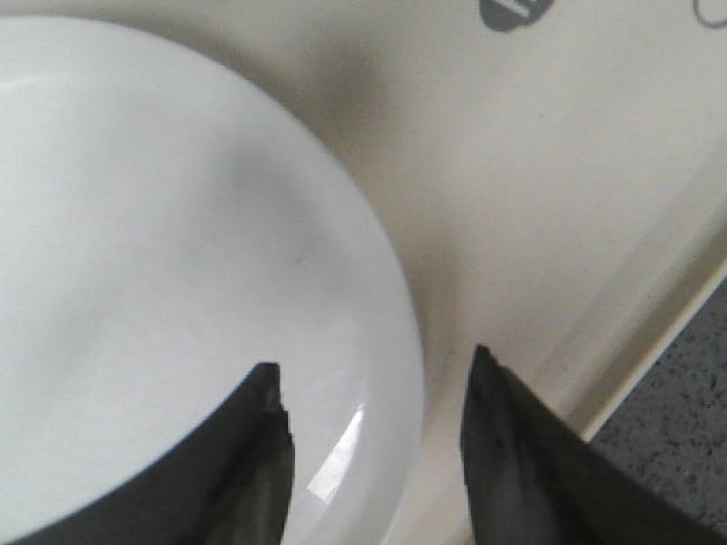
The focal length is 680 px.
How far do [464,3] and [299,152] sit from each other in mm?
59

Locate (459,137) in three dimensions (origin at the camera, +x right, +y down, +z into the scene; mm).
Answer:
(26, -37, 184)

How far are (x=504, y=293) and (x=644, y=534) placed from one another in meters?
0.12

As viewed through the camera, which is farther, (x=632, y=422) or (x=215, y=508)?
(x=632, y=422)

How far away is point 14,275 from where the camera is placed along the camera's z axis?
7.72 inches

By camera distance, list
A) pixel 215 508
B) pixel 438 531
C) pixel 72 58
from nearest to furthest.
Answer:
pixel 215 508 → pixel 72 58 → pixel 438 531

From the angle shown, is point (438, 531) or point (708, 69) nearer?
point (708, 69)

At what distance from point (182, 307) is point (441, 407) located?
0.257 ft

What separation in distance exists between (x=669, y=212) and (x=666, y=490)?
7.9cm

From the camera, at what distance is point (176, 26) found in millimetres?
186

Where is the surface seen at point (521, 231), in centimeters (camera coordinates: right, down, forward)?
(4.4, -1.1, 18.6)

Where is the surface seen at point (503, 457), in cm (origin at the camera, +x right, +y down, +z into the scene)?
(2.1, 2.8, 10.3)

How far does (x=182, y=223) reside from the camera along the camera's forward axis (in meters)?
0.19

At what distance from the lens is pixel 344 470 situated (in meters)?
0.20

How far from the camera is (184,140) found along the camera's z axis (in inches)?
7.34

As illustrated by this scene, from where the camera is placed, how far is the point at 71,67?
17.9 centimetres

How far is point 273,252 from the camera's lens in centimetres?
18.8

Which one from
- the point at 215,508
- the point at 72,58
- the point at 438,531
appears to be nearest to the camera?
the point at 215,508

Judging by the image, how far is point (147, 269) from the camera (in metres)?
0.19

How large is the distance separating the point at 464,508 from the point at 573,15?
140 millimetres

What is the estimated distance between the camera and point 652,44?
7.02 inches
